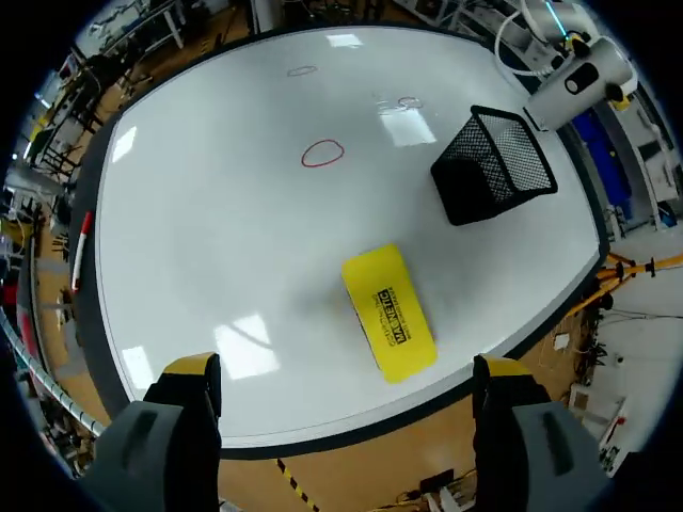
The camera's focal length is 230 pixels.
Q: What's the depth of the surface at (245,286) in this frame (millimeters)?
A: 189 millimeters.
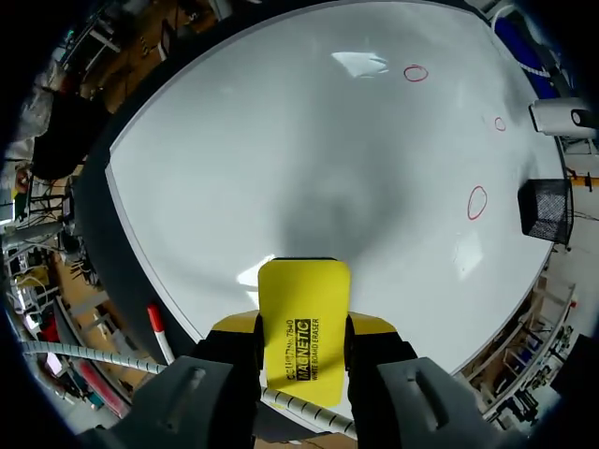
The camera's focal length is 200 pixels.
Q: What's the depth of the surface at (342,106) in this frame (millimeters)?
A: 149 millimeters.
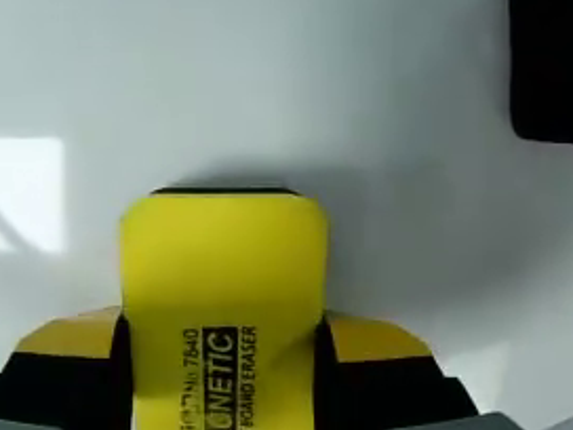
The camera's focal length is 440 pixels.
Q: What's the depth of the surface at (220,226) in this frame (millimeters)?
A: 96 millimeters.
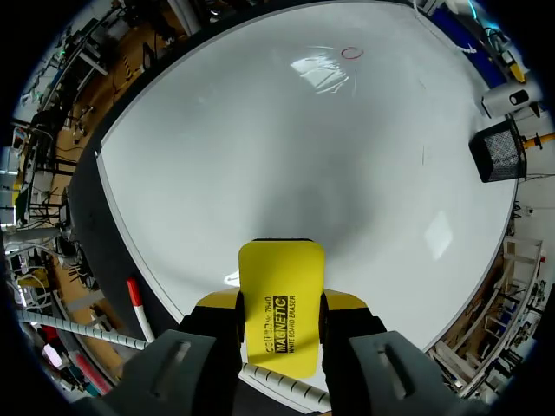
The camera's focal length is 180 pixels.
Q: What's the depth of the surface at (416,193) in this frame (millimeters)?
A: 158 millimeters.
